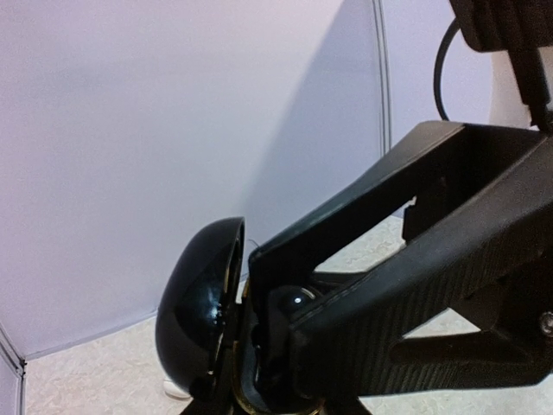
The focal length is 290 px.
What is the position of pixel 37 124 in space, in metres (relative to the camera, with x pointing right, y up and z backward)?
(-0.418, 0.140, -0.391)

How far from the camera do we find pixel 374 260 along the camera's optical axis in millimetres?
701

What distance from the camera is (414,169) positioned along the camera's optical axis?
0.226ft

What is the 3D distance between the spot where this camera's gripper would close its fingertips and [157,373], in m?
0.448

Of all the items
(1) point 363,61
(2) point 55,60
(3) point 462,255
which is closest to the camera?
(3) point 462,255

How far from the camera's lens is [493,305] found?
2.68 inches

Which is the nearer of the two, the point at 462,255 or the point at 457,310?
the point at 462,255

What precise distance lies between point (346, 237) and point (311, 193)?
0.738 m

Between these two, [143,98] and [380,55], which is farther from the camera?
[380,55]

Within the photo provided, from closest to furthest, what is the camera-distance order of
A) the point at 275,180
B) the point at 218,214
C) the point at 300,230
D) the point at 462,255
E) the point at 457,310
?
the point at 462,255, the point at 300,230, the point at 457,310, the point at 218,214, the point at 275,180

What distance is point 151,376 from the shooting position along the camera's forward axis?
40.9cm

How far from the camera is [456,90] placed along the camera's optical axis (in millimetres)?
692

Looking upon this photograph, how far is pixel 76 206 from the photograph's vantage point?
1.529 feet

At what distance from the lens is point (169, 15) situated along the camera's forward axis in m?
0.480

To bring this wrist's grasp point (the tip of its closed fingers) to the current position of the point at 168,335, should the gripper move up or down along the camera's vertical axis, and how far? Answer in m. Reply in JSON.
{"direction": "up", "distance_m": 0.023}

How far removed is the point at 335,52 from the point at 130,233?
2.301 feet

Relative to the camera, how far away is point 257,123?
655 millimetres

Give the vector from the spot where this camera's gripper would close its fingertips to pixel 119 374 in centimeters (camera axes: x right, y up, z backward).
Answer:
(-27.1, -24.7, -31.5)

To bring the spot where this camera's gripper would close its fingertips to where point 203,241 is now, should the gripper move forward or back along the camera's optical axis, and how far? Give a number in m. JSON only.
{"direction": "back", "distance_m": 0.017}

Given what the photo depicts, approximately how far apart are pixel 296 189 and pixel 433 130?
688 mm

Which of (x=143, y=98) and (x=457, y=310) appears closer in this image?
(x=457, y=310)

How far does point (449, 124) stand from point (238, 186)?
60.1cm

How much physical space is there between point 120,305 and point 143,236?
16.7 centimetres

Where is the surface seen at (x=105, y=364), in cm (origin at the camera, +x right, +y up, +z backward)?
(-31.0, -29.6, -42.6)

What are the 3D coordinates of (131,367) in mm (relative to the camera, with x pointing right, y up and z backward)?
(-254, -291, -428)

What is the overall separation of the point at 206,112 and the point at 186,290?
56.8 cm

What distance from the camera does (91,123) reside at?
45.1 cm
